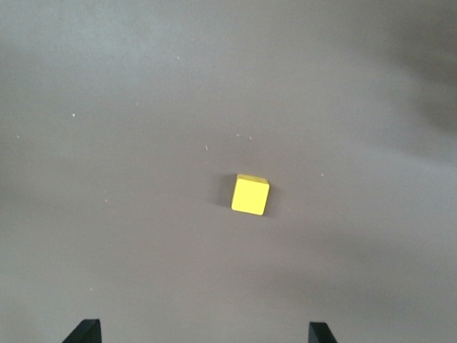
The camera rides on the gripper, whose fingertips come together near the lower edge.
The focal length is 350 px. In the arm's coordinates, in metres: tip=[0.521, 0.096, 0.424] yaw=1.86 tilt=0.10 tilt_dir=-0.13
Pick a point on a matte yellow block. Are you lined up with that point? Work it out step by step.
Matte yellow block: pixel (250, 194)
Spot straight below the gripper: (233, 185)
Offset right in the image: about 0.028 m
Offset up in the image: about -0.007 m
Image right, in the arm's axes = (cos(yaw), sin(yaw)) = (cos(1.86), sin(1.86)) = (-0.285, 0.958)
Image up, in the arm's axes = (-sin(yaw), cos(yaw)) = (-0.958, -0.285)
Move = offset right * image right + offset up * image up = 0.028 * (-0.285, 0.958) + (-0.007) * (-0.958, -0.285) = (-0.001, 0.029) m
Target = tip + move = (0.521, 0.096) + (-0.001, 0.029) = (0.520, 0.125) m
Length of the move = sqrt((-0.001)^2 + 0.029^2) = 0.029 m
Lined up (within 0.02 m)? 0.029 >= 0.02, so no
